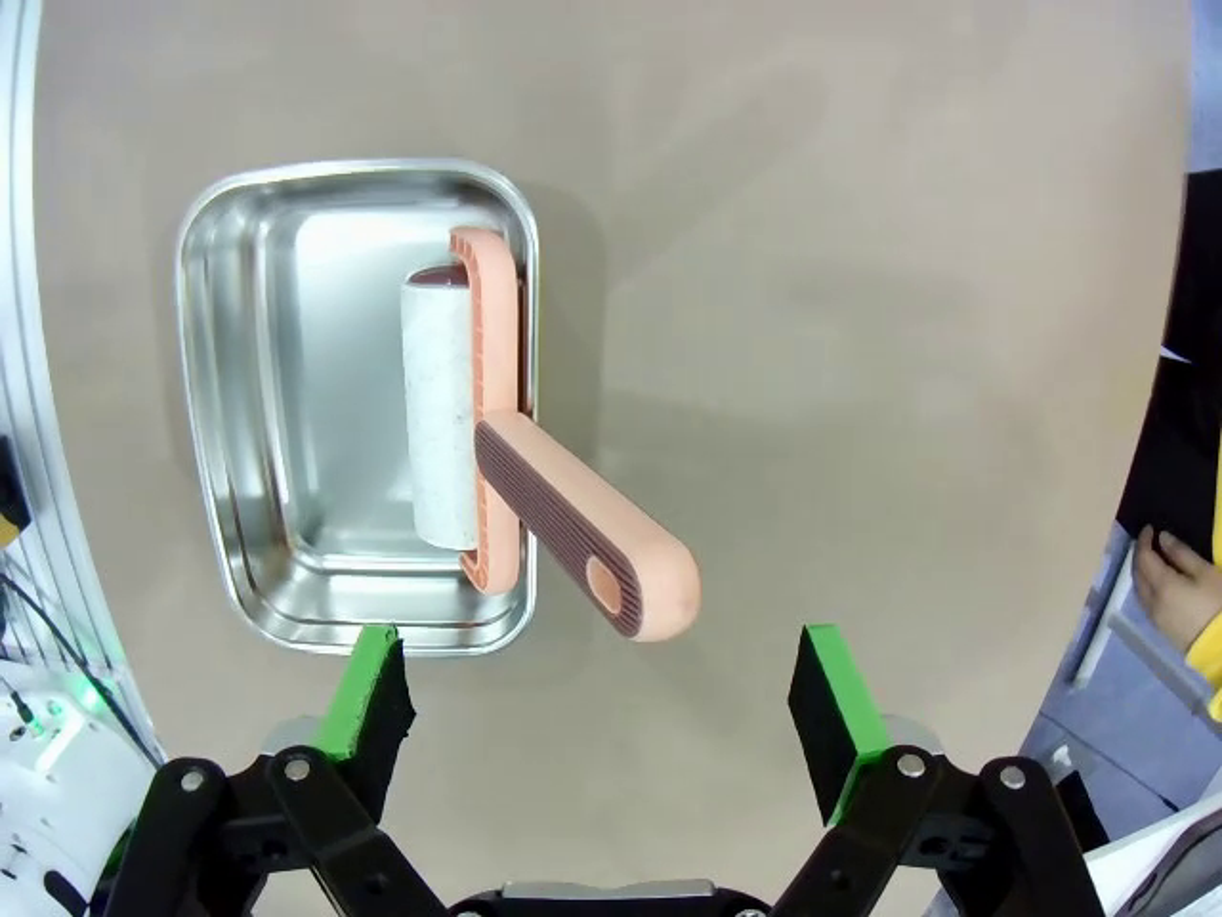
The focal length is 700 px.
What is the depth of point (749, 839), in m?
0.421
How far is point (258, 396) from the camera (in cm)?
26.3
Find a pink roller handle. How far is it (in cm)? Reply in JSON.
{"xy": [631, 564], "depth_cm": 14.8}
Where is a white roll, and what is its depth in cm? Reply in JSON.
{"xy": [434, 300], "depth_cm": 22.4}
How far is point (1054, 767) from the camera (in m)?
1.715
